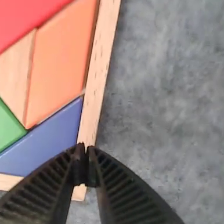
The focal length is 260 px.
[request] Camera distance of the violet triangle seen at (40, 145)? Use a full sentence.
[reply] From the viewpoint of this photo, the violet triangle seen at (40, 145) is 13.6 centimetres away.
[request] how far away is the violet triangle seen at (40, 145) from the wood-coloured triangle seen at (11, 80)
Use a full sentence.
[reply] Measured point to point, the wood-coloured triangle seen at (11, 80) and the violet triangle seen at (40, 145) are 3.6 centimetres apart.
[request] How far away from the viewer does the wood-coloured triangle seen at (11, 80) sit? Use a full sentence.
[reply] The distance from the camera to the wood-coloured triangle seen at (11, 80) is 12.6 centimetres.
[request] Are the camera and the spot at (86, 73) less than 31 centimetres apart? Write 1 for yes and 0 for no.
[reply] 1
